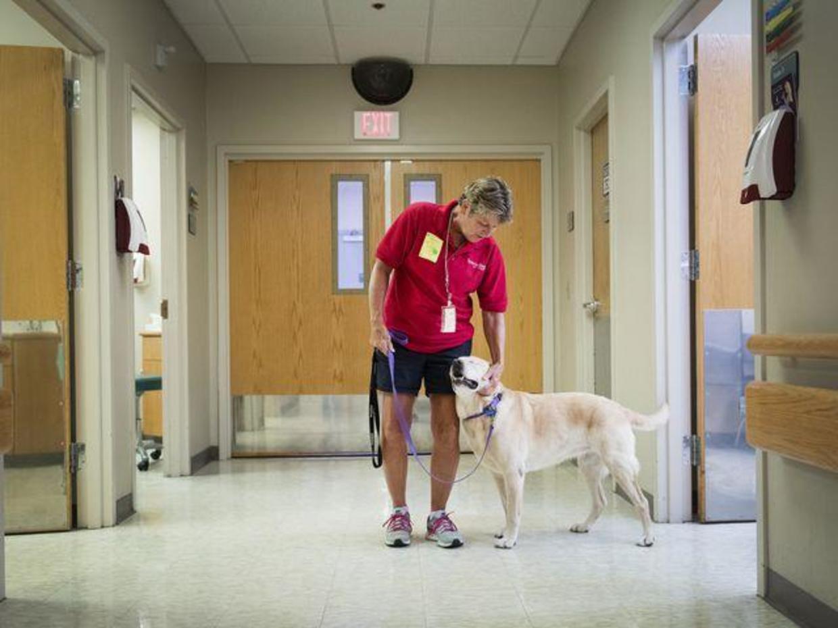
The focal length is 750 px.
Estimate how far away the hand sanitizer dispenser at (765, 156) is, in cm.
197.0
